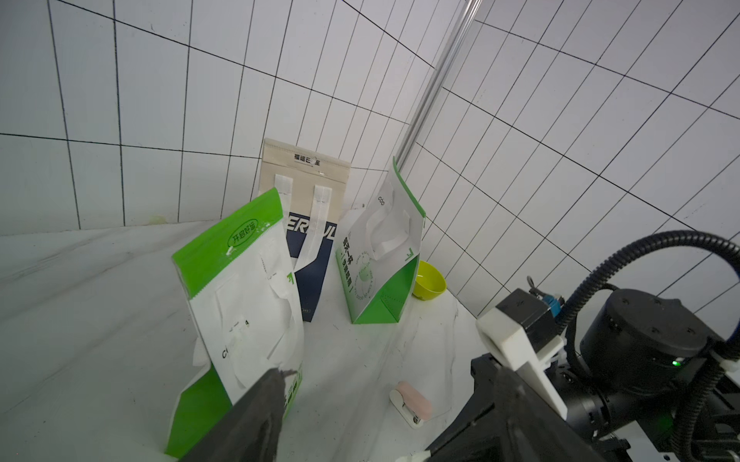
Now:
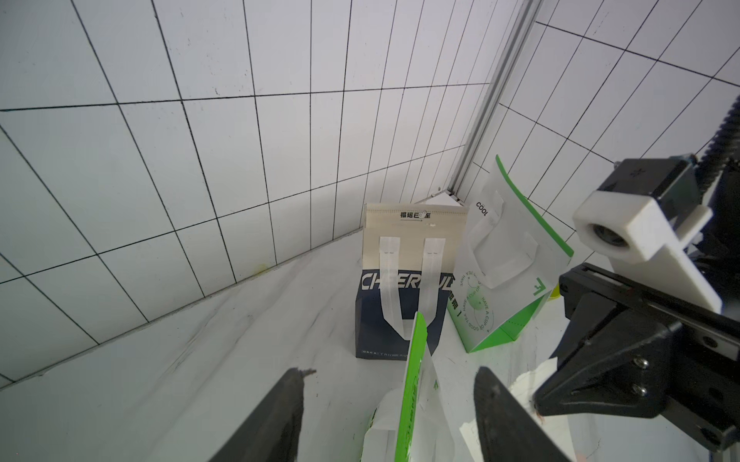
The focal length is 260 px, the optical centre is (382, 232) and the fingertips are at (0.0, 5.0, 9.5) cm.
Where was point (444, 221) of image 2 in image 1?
[331, 172]
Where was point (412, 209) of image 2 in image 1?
[305, 153]
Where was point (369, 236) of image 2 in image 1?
[265, 172]
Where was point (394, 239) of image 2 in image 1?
[287, 179]
